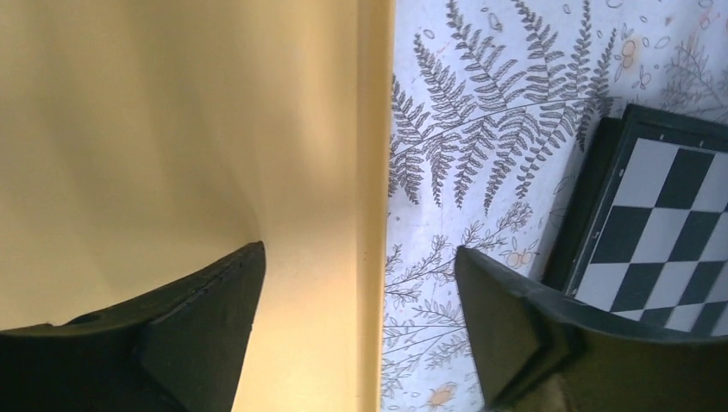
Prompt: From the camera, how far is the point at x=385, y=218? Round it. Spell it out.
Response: Seventeen centimetres.

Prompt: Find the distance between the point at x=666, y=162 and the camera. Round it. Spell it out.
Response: Twenty centimetres.

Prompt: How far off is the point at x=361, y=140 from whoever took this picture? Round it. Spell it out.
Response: Fifteen centimetres.

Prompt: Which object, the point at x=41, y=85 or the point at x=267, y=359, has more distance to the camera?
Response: The point at x=267, y=359.

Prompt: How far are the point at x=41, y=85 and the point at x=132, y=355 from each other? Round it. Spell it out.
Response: Ten centimetres.

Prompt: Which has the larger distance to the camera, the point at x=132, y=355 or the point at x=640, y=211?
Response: The point at x=640, y=211.

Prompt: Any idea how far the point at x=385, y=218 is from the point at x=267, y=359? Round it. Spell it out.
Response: Nine centimetres.

